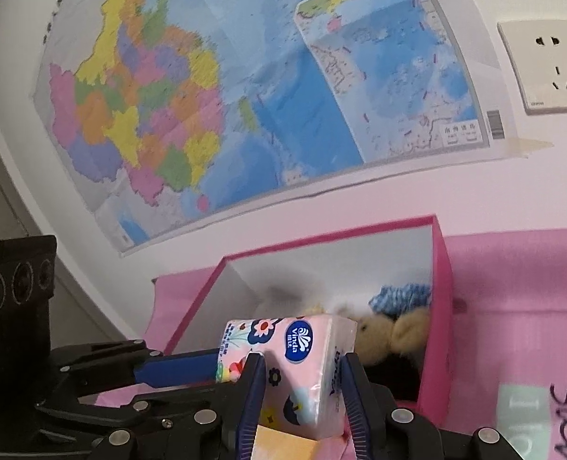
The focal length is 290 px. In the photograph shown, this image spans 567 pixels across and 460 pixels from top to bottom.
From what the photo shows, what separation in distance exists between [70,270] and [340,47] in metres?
1.52

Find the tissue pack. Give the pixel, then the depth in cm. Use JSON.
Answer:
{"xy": [297, 366], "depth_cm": 10.6}

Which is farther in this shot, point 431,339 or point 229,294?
point 229,294

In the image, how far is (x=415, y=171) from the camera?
10.83 inches

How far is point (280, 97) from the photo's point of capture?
11.80 inches

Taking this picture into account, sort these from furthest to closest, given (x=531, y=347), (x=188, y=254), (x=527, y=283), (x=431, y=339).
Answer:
(x=188, y=254), (x=527, y=283), (x=531, y=347), (x=431, y=339)

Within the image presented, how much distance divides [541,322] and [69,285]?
167.3cm

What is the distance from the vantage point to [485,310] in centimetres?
23.4

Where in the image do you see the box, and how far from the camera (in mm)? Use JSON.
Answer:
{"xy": [437, 327], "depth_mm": 162}

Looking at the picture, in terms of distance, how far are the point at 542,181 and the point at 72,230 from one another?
1.33 meters

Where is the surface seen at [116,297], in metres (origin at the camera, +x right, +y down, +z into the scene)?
(-0.749, 0.263, 1.125)

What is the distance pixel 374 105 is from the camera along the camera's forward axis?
0.26 metres

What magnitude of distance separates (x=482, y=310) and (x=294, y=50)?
324mm

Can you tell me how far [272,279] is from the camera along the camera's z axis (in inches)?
15.34

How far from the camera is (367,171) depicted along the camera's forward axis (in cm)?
30.2

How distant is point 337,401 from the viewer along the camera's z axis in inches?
4.07

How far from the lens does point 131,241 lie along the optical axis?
694mm

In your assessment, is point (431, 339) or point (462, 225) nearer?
point (431, 339)

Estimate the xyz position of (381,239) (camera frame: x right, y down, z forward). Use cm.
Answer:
(9.6, 0.8, 27.9)
